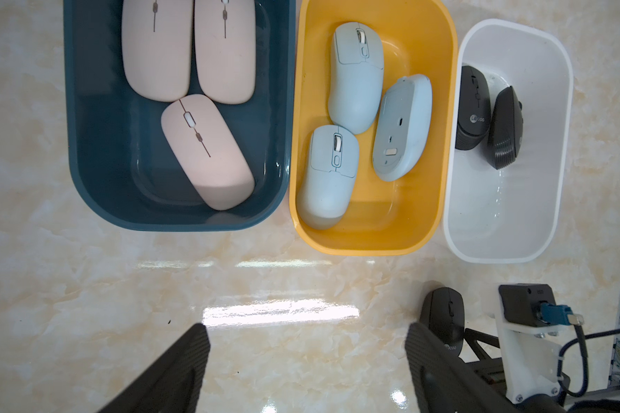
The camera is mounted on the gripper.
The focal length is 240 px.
Operator: Estimate the distance between the fingertips and the yellow bin at column 390, row 220.
Robot: approximately 230 millimeters
Operator: For a straight-on approach to the dark blue bin at column 131, row 181, what lateral and vertical repositioning does the gripper need first?
Robot: left 175 millimeters; up 4 millimeters
Operator: Would you need to slide right to line up with the white bin at column 502, row 206? Reply YES or NO.
Robot: YES
